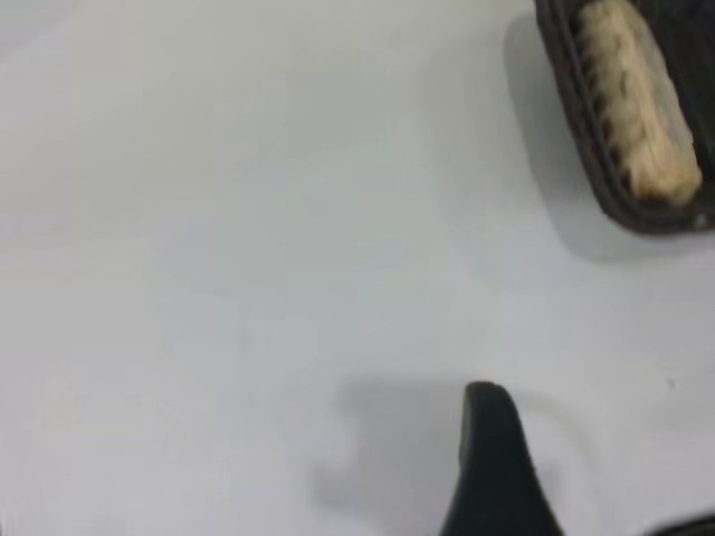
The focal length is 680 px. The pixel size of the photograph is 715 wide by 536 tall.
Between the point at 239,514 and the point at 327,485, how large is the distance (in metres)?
0.066

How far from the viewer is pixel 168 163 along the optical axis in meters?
0.530

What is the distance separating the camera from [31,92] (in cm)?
55.3

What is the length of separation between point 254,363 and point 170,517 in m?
0.123

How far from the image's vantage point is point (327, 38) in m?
0.530

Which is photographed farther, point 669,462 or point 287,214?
point 287,214

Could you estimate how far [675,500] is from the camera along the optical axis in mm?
454

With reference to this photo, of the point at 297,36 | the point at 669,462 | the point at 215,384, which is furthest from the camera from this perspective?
the point at 297,36

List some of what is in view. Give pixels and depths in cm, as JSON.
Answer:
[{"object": "bread", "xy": [639, 103], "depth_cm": 41.0}, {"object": "basket", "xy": [572, 124], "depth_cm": 41.8}]

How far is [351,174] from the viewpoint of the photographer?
512mm

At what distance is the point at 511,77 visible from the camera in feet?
1.670

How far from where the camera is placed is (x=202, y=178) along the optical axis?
1.724 feet

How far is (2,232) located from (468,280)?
0.361 m

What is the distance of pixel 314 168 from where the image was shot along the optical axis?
20.33 inches

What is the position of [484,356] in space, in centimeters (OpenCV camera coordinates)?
(8.4, 5.7, 48.2)

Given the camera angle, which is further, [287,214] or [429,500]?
[287,214]

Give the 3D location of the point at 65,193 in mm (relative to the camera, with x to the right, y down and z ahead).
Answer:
(-233, -64, 537)

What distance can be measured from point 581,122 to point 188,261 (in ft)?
0.966
